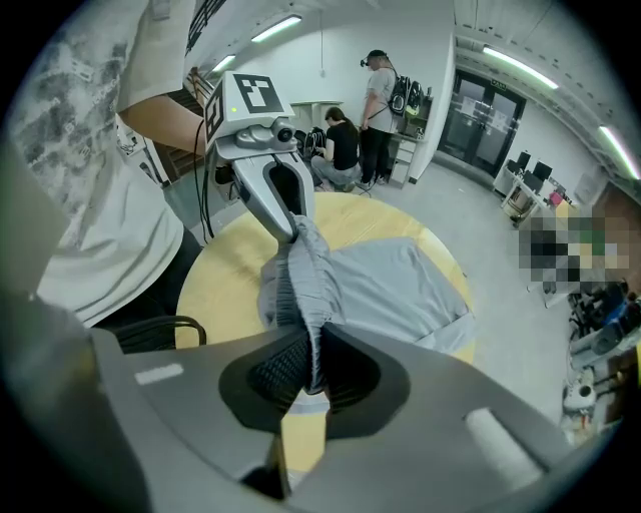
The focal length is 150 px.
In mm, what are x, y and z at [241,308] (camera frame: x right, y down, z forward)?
(-129, 96, 225)

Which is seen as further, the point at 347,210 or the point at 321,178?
the point at 321,178

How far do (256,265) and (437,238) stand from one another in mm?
429

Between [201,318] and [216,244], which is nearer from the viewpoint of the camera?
[201,318]

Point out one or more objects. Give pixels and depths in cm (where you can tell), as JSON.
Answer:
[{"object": "waistband", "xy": [306, 300]}, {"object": "table", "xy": [231, 262], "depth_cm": 28.7}]

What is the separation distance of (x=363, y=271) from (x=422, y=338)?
0.482 feet

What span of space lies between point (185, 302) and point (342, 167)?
1.611 metres

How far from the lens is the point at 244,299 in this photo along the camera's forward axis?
0.773 feet

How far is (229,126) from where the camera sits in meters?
0.113

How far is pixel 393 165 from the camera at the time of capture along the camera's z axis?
6.011 feet

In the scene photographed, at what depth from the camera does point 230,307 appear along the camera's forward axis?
0.737ft

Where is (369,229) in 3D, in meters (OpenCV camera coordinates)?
(0.115, -0.047, 0.347)

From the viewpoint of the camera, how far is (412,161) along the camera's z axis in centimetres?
164.8

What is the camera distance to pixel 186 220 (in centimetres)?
158.1

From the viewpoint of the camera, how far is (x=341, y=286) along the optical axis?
24.3cm

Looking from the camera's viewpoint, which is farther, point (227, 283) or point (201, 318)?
point (227, 283)

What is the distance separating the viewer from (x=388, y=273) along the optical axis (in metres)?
0.259

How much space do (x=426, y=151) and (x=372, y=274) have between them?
8.245 ft
